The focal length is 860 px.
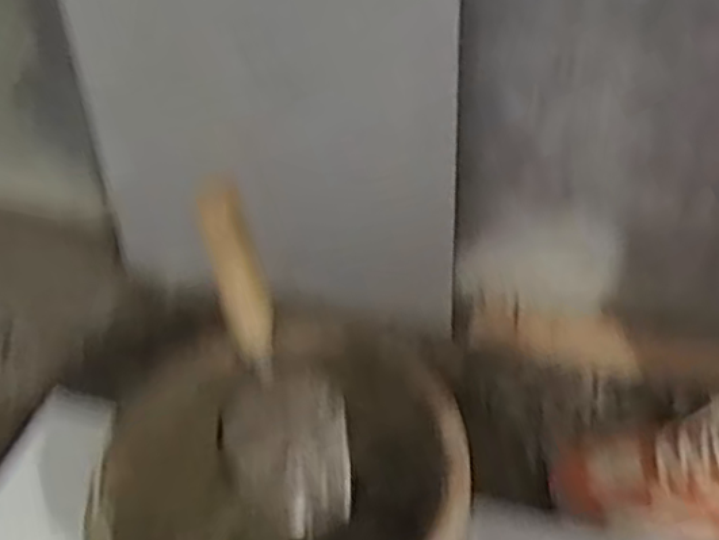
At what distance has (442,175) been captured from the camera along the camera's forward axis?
2.640 ft

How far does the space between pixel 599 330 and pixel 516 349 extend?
0.086m

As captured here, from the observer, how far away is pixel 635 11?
688 mm

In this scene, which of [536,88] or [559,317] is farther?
[559,317]

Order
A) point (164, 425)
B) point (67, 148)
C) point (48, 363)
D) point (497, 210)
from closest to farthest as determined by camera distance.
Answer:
1. point (164, 425)
2. point (497, 210)
3. point (48, 363)
4. point (67, 148)

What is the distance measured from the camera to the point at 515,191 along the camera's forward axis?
0.814 meters

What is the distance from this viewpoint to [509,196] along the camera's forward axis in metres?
0.820

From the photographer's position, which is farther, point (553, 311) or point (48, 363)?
point (48, 363)

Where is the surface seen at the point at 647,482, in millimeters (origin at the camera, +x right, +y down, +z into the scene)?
(244, 179, 732)

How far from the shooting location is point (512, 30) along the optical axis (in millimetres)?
718

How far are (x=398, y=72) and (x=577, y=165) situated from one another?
190mm

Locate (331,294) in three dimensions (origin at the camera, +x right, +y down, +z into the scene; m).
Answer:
(-0.027, 0.023, 0.845)

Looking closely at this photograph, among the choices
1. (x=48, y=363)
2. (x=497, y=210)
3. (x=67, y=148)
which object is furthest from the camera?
(x=67, y=148)

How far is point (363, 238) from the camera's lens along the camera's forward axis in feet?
2.702

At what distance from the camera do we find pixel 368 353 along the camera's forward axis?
2.129ft

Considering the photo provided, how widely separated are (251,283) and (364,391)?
0.123 metres

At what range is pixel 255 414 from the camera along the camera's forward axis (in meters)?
0.677

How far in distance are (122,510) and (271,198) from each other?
0.296m

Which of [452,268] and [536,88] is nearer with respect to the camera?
[536,88]

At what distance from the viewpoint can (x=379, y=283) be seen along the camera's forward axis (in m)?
0.853

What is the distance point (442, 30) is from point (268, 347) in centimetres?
30.9

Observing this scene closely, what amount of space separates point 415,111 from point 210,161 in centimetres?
18.6

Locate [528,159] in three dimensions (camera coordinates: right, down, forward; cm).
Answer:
(15.8, -10.4, 79.2)
